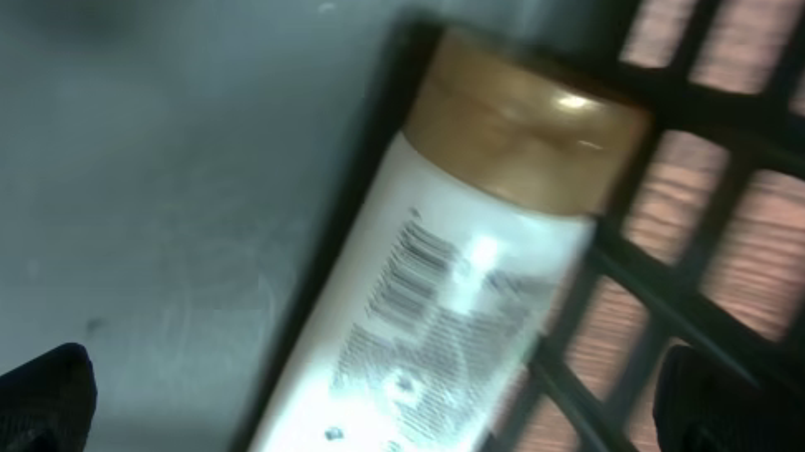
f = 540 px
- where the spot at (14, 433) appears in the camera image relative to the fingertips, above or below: below
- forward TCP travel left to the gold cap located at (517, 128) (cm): 4.1
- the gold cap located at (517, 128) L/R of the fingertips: right
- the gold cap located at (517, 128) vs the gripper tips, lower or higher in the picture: higher
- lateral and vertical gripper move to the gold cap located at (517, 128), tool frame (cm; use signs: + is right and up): (3.4, 3.1)
